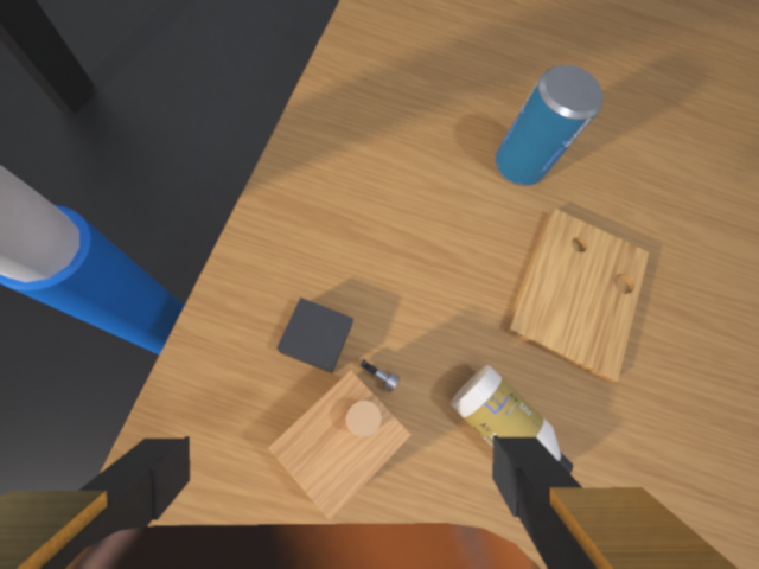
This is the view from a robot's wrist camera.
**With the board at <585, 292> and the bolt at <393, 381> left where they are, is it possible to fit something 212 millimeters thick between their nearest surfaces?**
No.

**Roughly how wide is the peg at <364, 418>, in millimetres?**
Roughly 25 millimeters.

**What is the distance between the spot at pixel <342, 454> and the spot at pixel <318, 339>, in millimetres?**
Roughly 108 millimeters.

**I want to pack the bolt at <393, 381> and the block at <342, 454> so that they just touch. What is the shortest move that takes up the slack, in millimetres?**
Roughly 15 millimeters.

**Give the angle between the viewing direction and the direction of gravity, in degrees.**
Roughly 21°.

